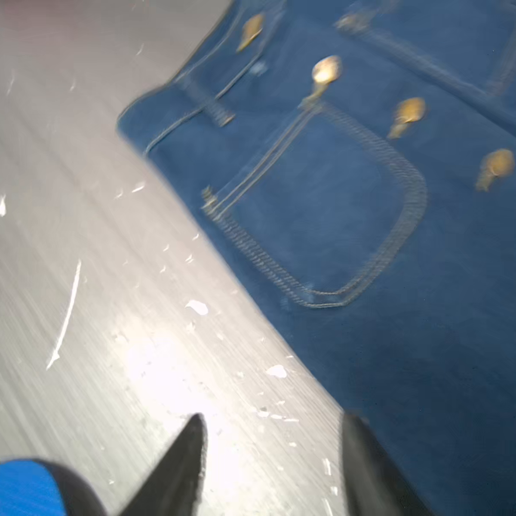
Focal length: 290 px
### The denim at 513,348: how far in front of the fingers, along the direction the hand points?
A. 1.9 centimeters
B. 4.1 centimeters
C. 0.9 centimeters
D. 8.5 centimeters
D

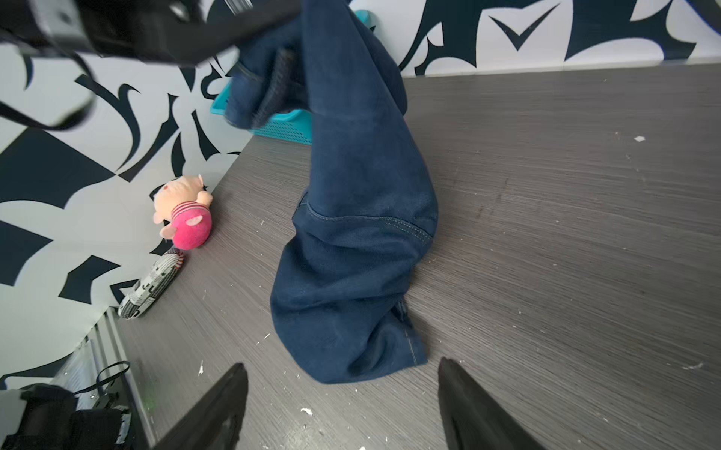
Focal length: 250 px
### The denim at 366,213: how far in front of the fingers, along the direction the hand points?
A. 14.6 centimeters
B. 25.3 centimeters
A

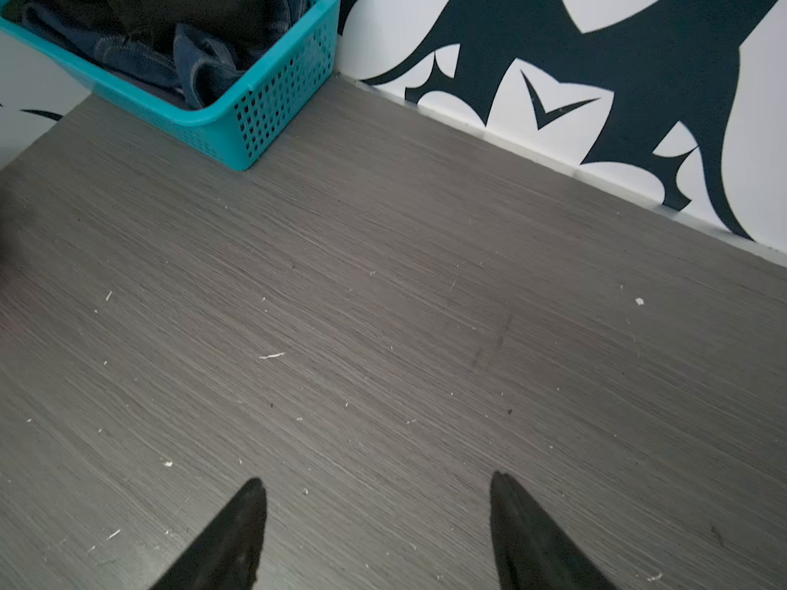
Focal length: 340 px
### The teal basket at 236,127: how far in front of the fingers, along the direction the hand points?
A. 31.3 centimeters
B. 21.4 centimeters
A

